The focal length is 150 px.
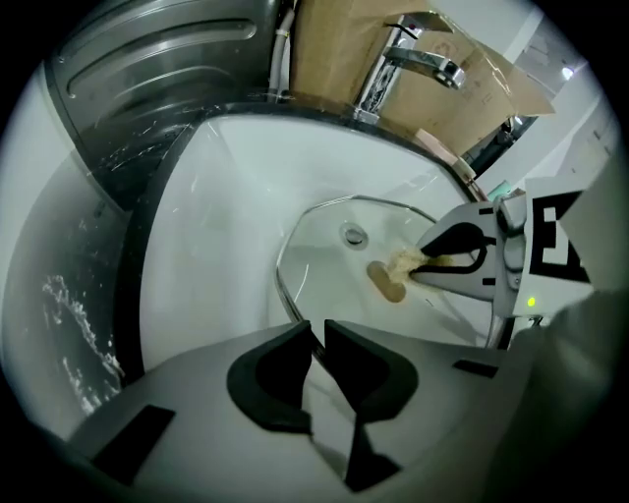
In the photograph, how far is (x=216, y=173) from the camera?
12.3 cm

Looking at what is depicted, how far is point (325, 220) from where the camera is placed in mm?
258

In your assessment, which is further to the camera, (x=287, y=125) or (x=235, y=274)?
(x=287, y=125)

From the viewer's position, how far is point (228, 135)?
13.6 centimetres

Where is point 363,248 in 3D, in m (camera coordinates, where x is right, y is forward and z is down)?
(0.086, 0.260, -0.003)

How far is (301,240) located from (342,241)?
0.080 m

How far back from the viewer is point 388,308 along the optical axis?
0.183 m

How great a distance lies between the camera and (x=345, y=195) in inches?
10.54

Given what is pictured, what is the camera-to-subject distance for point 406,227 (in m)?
0.293

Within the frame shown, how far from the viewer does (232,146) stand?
0.489ft

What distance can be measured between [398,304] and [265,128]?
11.38 inches

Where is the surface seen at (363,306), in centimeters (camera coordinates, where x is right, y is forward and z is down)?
(6.3, 18.2, 7.4)

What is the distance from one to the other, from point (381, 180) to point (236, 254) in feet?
0.901

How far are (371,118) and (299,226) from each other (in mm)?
212

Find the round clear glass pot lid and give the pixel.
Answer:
(324, 251)

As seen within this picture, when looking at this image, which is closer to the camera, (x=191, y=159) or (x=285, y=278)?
(x=191, y=159)

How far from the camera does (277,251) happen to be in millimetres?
175

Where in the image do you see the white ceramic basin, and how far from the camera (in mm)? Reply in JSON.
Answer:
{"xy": [226, 177], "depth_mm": 139}

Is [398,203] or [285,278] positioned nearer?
[285,278]
